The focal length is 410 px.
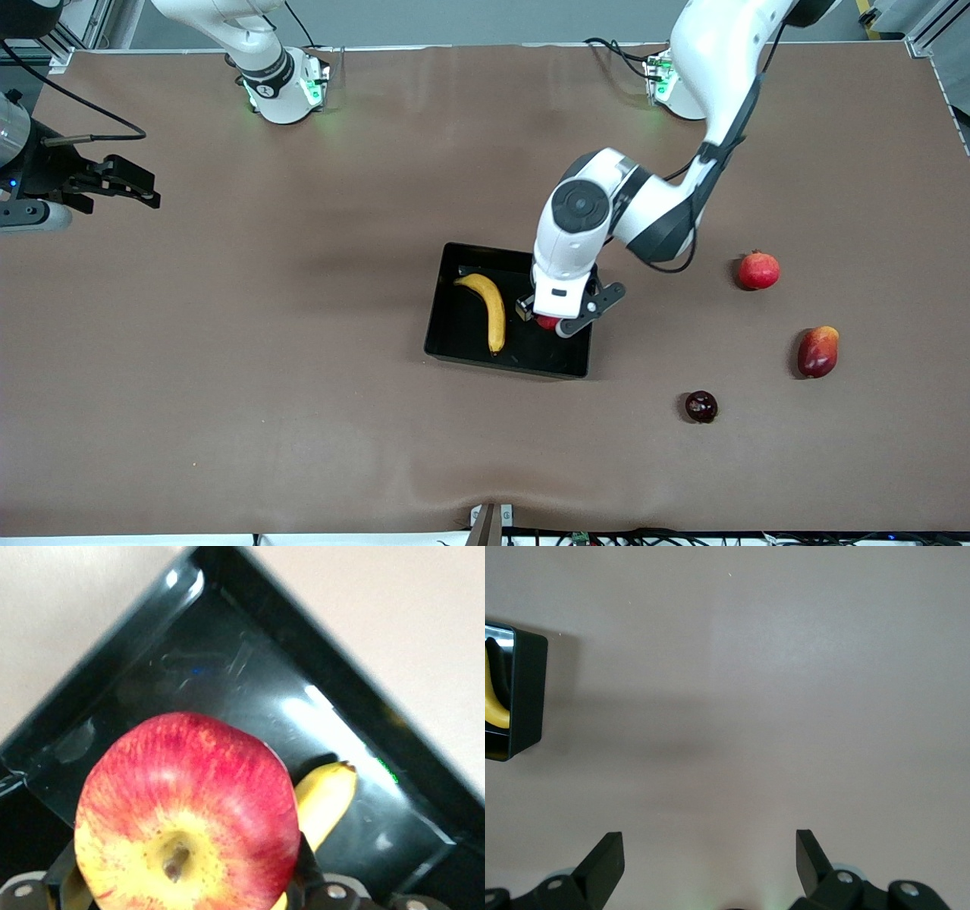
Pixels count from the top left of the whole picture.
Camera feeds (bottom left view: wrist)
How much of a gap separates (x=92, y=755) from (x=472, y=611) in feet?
1.067

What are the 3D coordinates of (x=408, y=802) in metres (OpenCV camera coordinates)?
(0.138, 0.062, 0.350)

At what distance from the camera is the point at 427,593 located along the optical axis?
1.061ft

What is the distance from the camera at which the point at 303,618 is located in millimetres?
226

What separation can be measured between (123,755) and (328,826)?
0.720 ft

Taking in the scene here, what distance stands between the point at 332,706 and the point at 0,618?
26.8 centimetres

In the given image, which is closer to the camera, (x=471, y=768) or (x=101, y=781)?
(x=101, y=781)

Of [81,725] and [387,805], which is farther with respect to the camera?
[387,805]

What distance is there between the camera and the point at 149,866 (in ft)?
0.388

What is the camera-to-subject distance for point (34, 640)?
0.985 feet

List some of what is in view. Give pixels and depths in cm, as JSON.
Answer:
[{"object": "apple", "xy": [187, 830], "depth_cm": 11.6}]

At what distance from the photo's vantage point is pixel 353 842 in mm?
352

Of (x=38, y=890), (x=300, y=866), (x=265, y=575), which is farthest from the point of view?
(x=265, y=575)

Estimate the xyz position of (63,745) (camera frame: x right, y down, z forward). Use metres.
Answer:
(-0.143, 0.014, 0.316)

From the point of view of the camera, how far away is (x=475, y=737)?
347 millimetres

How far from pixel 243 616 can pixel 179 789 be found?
0.223m

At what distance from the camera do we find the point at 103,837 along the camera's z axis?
0.117m

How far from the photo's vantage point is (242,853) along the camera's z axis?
0.119m
